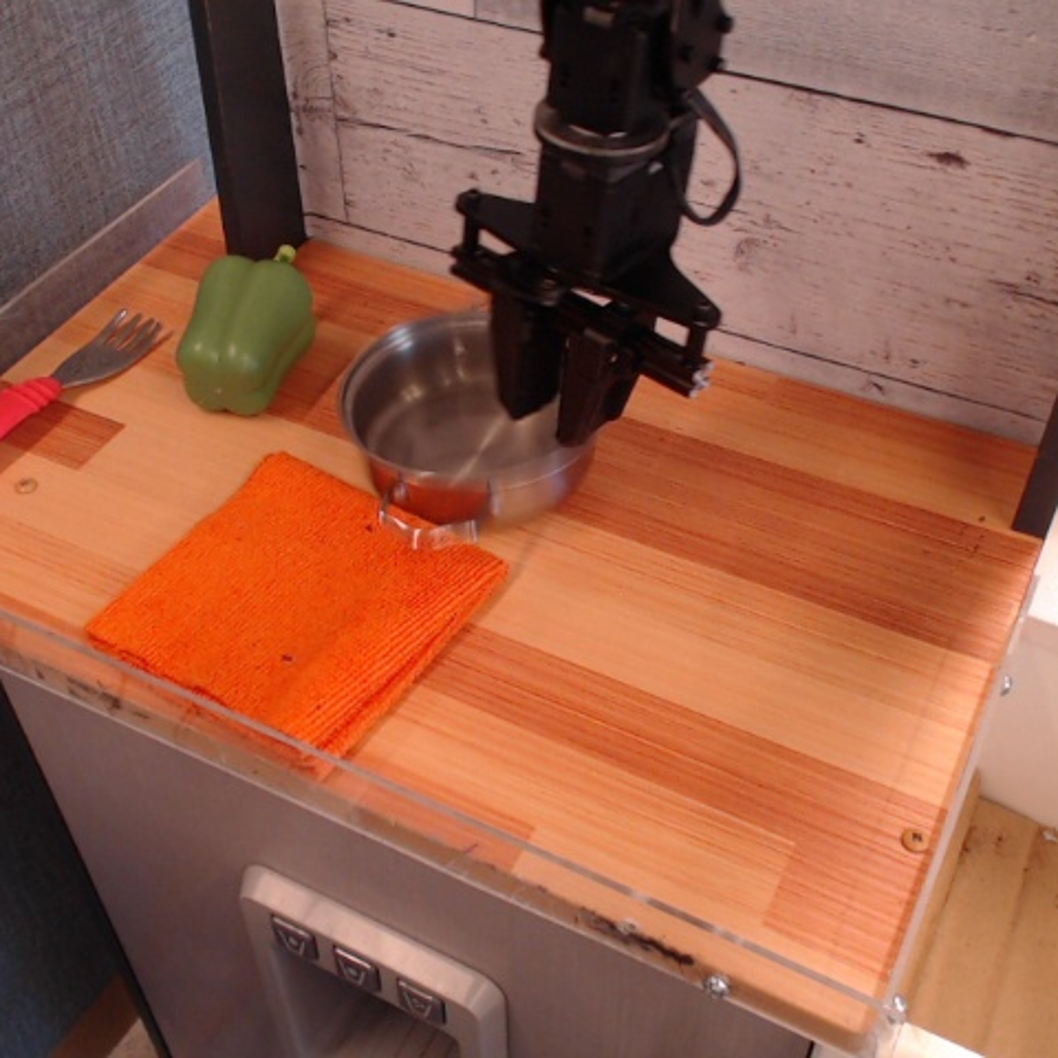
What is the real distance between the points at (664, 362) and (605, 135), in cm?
7.3
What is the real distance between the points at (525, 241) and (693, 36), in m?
0.085
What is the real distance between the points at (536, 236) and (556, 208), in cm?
1.4
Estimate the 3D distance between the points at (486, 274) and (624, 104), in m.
0.093
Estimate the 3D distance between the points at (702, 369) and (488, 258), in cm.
8.6
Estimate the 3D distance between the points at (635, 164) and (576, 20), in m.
0.043
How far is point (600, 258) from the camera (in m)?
0.409
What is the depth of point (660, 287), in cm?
41.4
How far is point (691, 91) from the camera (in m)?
0.388
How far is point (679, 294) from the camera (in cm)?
41.2
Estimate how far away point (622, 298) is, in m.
0.412
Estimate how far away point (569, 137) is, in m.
0.385
